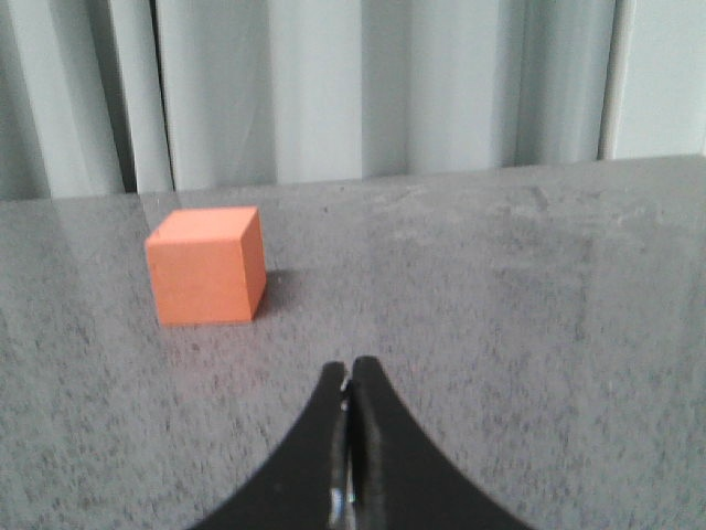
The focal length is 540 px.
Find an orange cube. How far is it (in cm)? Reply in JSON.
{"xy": [204, 253], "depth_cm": 34.2}
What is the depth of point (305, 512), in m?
0.063
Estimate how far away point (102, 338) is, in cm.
35.3
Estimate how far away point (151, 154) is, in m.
0.648
